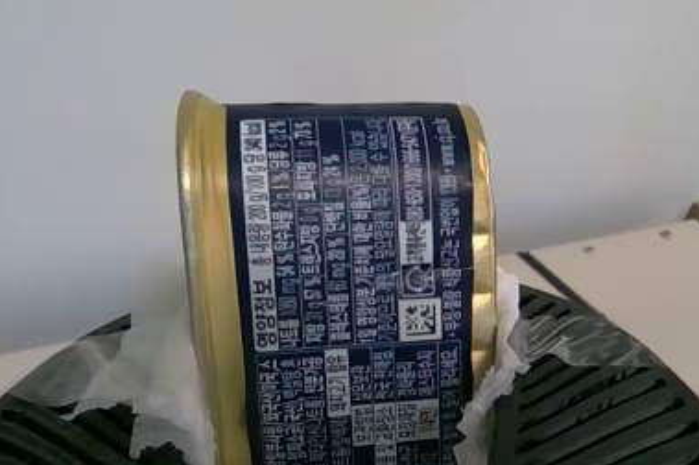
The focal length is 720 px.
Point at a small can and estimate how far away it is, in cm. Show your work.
Pixel: (340, 222)
Edges: (199, 362), (493, 334)
Size in pixels = sqrt((493 - 199)**2 + (362 - 334)**2) = 295 px
Physical size ~ 4.5 cm
Depth = focal length * physical size / size in pixels = 720 * 4.5 / 295 = 11.0 cm
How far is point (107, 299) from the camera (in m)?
0.57
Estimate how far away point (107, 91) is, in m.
0.49
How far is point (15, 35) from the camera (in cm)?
43.9
